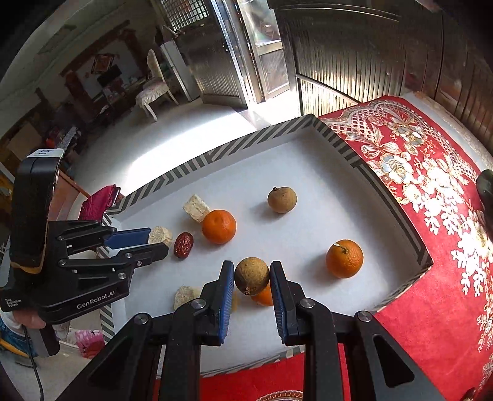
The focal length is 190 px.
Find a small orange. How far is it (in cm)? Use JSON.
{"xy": [219, 223], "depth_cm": 17.6}
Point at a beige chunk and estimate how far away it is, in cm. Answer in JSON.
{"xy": [196, 206], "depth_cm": 19.1}
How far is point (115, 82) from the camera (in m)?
2.580
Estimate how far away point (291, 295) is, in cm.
8.4
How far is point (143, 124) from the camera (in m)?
2.259
